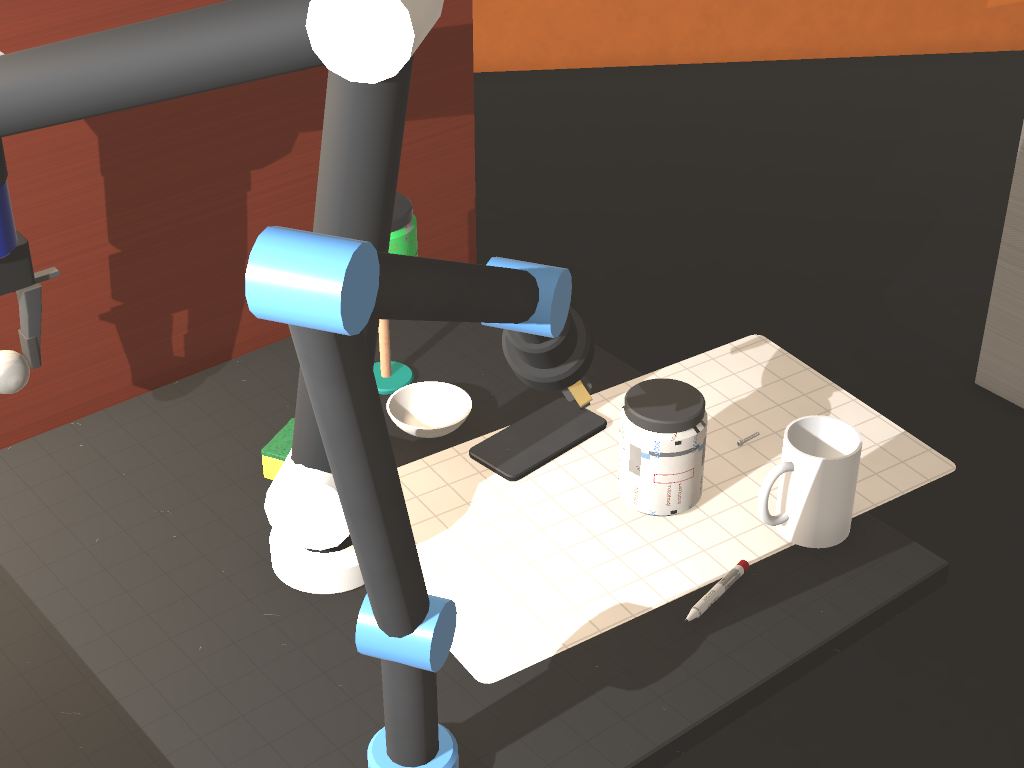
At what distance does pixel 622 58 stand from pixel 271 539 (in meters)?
3.167

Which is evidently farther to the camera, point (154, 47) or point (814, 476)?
point (814, 476)

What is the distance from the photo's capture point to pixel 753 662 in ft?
4.845

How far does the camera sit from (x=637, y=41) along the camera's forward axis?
176.61 inches

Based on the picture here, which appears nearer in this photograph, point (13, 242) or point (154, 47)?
point (154, 47)

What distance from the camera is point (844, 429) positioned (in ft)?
5.280

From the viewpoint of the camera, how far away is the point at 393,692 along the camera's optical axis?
128.2 cm

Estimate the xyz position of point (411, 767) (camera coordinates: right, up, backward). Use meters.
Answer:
(-0.082, -0.314, -1.323)

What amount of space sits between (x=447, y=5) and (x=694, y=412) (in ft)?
1.987

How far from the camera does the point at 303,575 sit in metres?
1.542

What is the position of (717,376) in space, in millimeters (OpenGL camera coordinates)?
(238, 9, -1876)

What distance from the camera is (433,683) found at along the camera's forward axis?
129.0 cm

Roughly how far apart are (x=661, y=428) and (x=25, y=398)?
0.692 meters

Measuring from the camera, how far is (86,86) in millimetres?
1322

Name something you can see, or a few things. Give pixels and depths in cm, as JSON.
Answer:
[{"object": "mug", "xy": [814, 482], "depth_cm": 157.1}, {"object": "bowl", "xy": [429, 408], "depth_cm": 181.3}]

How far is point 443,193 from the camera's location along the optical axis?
79.19 inches

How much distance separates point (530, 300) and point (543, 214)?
2524 mm

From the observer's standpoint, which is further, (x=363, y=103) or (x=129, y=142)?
(x=129, y=142)
